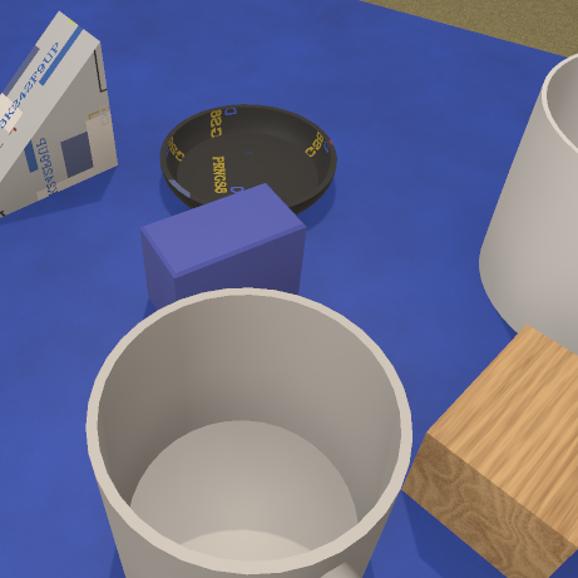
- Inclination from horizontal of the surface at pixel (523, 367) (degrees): 0 deg
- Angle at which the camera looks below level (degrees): 48 deg
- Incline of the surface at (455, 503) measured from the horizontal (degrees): 90 deg
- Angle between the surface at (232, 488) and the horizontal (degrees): 0 deg
